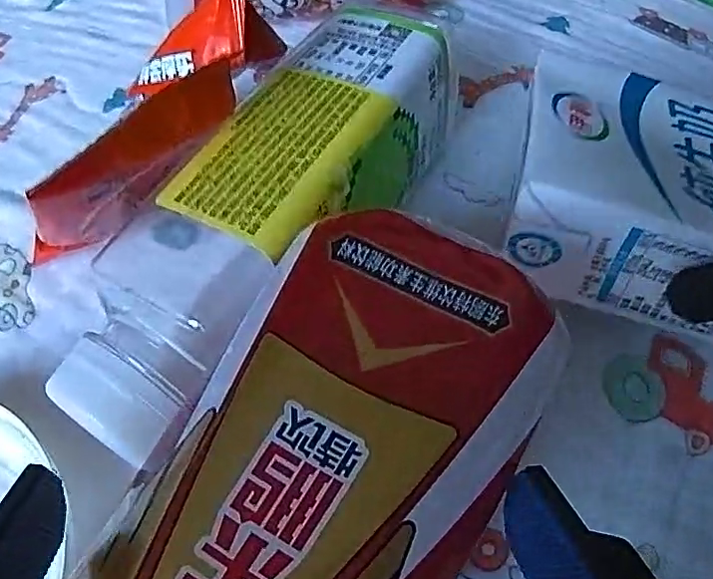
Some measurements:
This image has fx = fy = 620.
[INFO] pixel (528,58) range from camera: 261 mm
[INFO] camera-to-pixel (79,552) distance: 150 mm
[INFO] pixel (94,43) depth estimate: 287 mm
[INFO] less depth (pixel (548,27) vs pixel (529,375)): Pixel (529,375)
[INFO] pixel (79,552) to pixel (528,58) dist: 264 mm
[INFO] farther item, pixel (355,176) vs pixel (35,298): Pixel (35,298)
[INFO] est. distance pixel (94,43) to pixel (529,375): 285 mm
